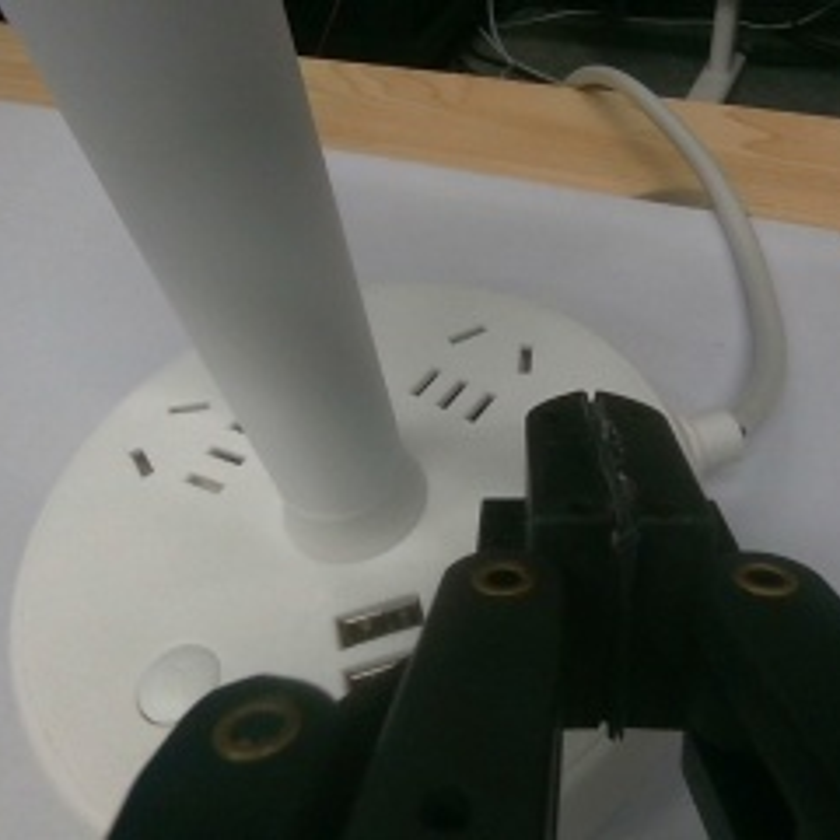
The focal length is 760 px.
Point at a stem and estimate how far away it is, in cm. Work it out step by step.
Position in the image: (232, 264)
Edge pixels: (161, 292), (333, 197)
Size in the image = sqrt((333 - 161)^2 + (292 - 197)^2) = 196 px
Real size: about 2.2 cm
Distance from the camera = focal length * real size / size in the image = 760 * 2.2 / 196 = 8.5 cm
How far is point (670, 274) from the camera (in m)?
0.21
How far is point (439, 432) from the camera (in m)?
0.14
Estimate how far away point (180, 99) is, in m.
0.07
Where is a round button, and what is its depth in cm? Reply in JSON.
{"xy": [176, 680], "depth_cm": 11.3}
